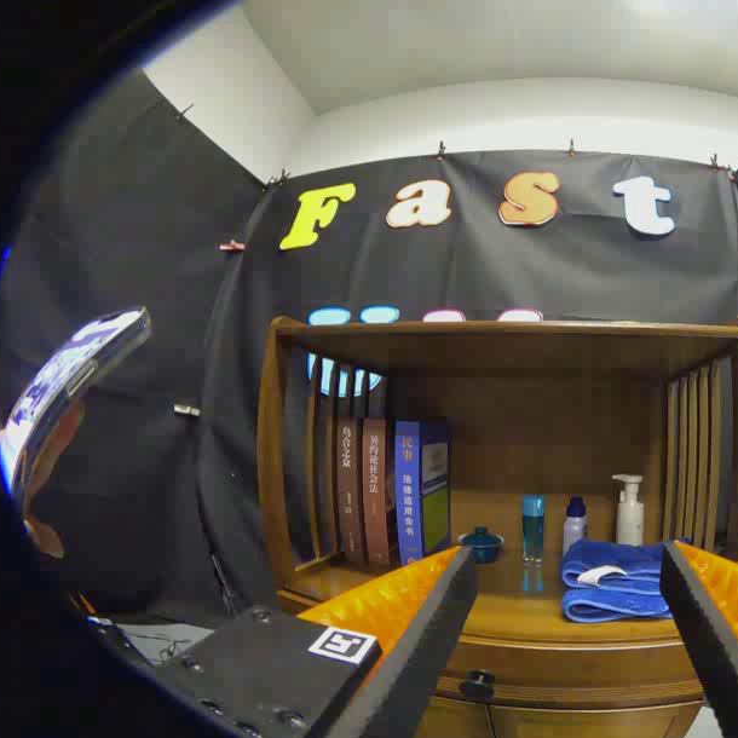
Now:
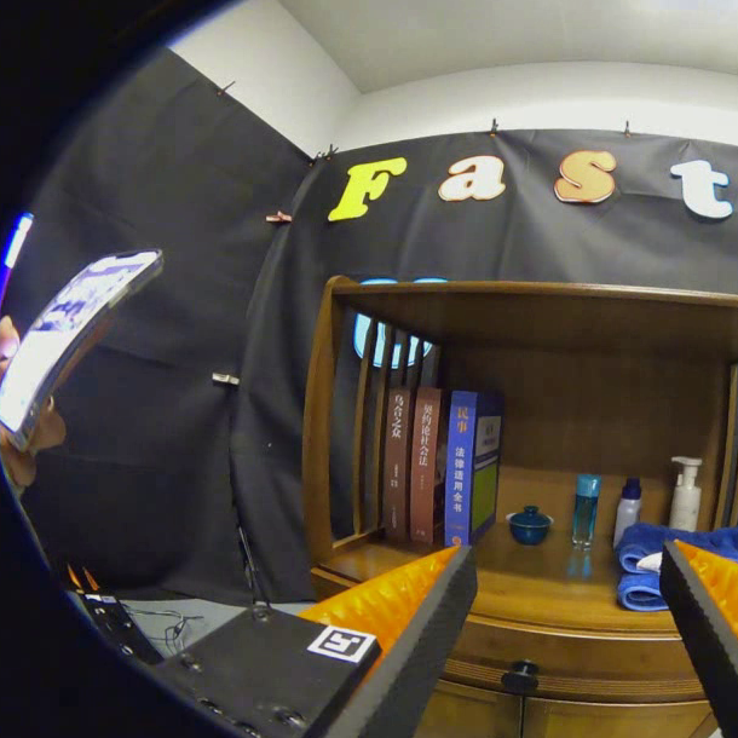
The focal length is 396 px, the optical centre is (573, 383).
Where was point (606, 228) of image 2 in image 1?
[549, 249]
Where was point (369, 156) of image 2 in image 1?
[319, 182]
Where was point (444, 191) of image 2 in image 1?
[391, 218]
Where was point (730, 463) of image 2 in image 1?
[671, 478]
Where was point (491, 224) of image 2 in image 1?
[437, 249]
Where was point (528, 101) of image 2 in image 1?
[475, 120]
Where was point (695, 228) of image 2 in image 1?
[637, 245]
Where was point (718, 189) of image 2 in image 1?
[660, 205]
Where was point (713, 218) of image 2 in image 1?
[655, 234]
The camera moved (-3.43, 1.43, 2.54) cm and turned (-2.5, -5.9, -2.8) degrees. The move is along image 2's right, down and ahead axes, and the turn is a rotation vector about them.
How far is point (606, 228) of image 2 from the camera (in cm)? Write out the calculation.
In image 1: (549, 249)
Lens distortion: too large to triangulate
Depth ≈ 109.9 cm
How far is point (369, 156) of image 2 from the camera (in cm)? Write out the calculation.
In image 1: (319, 182)
Lens distortion: too large to triangulate
Depth ≈ 120.0 cm
